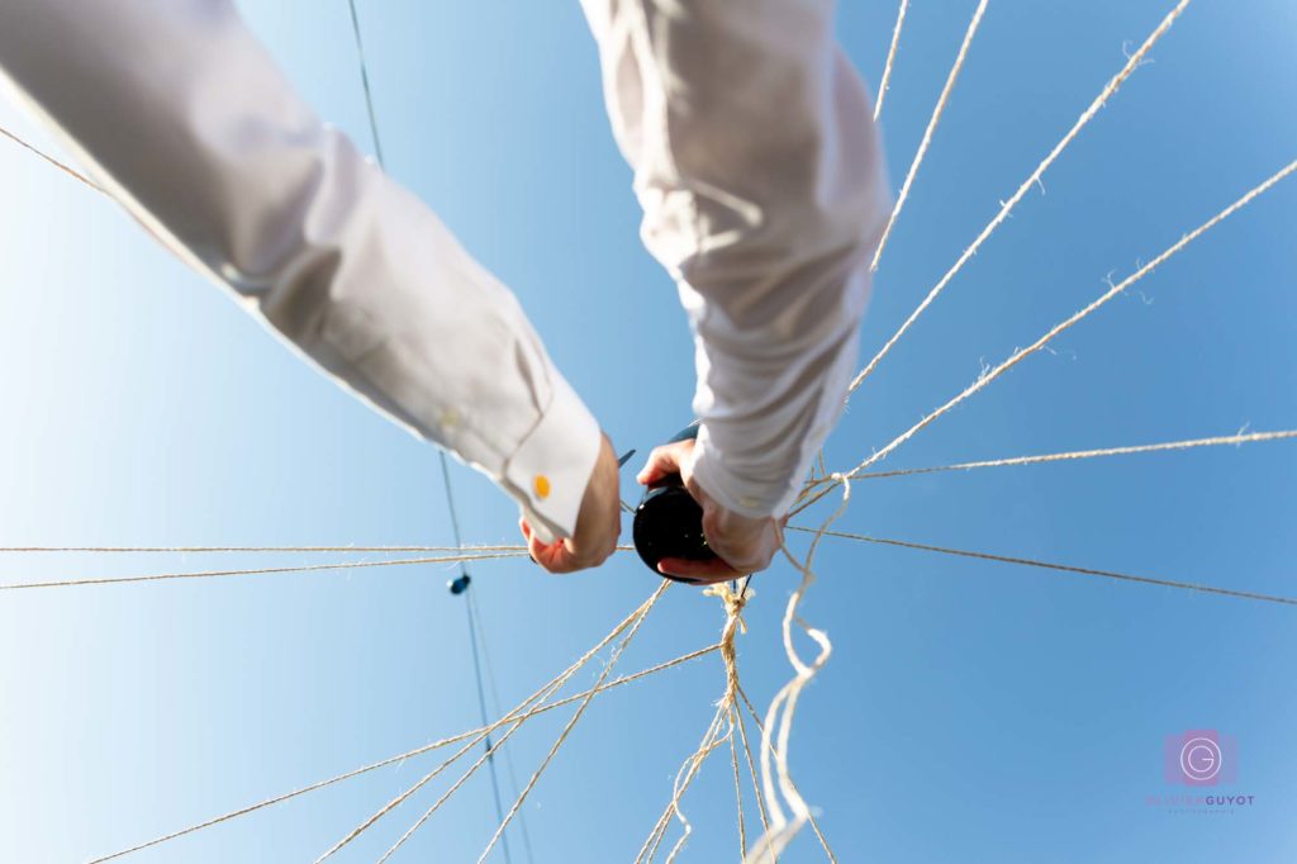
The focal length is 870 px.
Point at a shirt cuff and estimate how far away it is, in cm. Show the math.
Location: (554, 465)
Opposite edges: (541, 541), (571, 385)
Size in pixels = sqrt((571 - 541)**2 + (541 - 385)**2) = 159 px
Actual size ~ 9.5 cm
Depth = focal length * actual size / size in pixels = 870 * 9.5 / 159 = 52.0 cm
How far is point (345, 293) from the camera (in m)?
0.41
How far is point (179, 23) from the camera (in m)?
0.38
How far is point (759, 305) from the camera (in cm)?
43.1
